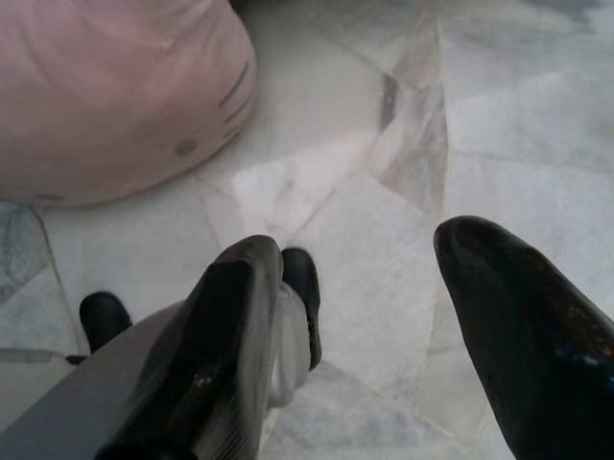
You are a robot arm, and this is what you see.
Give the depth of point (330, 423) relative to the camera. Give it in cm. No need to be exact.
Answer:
around 62 cm
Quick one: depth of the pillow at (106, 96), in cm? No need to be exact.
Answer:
around 39 cm
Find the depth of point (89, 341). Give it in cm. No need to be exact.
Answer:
around 61 cm
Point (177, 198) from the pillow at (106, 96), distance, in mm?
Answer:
around 262 mm
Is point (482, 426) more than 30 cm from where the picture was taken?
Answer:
yes
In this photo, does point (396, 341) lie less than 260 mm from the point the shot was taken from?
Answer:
no
